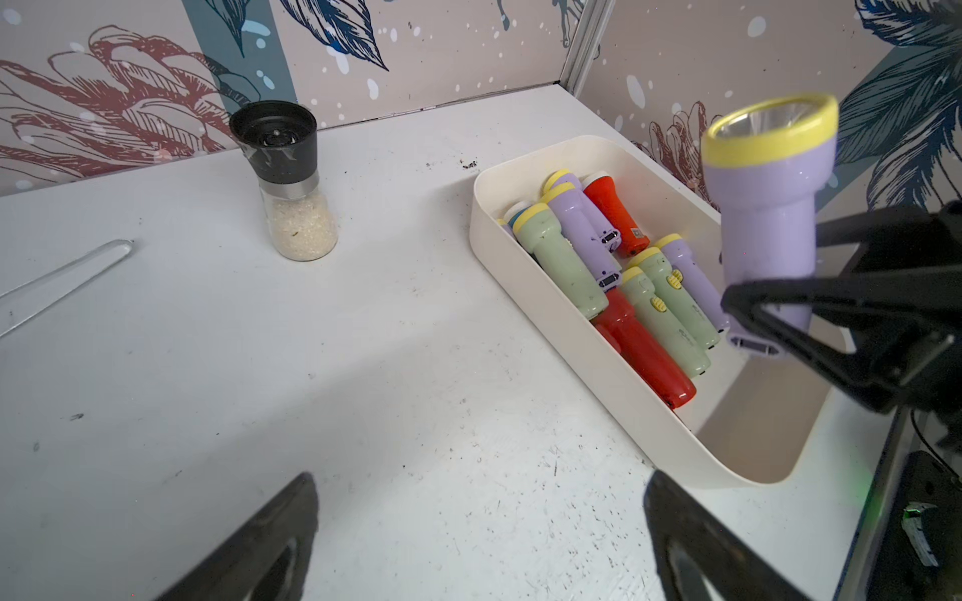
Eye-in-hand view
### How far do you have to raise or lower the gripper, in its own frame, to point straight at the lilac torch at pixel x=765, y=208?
Up 5.3 centimeters.

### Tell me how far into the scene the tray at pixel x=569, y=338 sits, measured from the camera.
31.6 centimeters.

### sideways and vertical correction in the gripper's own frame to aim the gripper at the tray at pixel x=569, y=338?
Right 8.5 centimeters; down 8.9 centimeters.

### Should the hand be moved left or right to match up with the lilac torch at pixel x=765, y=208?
Right.

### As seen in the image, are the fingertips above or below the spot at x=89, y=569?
Above.

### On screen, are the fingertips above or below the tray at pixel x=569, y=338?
Below.

